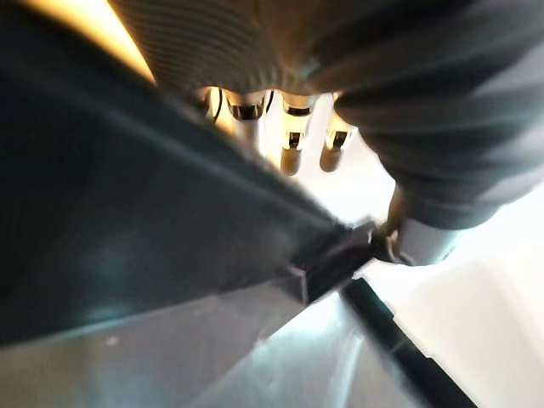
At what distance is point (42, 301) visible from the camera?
0.06m

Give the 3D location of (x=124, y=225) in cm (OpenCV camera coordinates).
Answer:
(-4.2, 0.4, 7.0)

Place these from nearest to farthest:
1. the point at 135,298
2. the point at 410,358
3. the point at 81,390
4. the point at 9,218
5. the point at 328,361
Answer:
the point at 9,218 → the point at 81,390 → the point at 135,298 → the point at 410,358 → the point at 328,361

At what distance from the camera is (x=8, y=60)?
0.123 feet

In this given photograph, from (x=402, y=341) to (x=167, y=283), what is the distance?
0.371ft

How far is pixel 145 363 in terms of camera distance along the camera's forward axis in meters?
0.08

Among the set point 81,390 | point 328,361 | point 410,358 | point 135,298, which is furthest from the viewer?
point 328,361

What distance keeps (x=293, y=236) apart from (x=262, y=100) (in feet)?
0.20

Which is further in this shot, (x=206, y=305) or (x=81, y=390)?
(x=206, y=305)

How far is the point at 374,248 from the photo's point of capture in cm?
12.8

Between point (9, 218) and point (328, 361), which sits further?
point (328, 361)

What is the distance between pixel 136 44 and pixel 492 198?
3.55 inches

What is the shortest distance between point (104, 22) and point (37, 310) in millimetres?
90

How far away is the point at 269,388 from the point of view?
0.10 metres

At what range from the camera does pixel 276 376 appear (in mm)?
101

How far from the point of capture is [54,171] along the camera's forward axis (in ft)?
0.14

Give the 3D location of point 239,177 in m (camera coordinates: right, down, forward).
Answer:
(-0.012, -0.010, 0.077)

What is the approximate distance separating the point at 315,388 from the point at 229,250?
0.300 feet

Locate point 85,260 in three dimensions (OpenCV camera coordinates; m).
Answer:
(-0.052, 0.013, 0.069)

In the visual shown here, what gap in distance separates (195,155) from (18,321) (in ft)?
0.19

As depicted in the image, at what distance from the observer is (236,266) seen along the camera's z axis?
0.10 metres

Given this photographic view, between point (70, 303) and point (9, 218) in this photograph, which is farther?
point (70, 303)

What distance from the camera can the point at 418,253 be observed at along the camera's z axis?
110mm
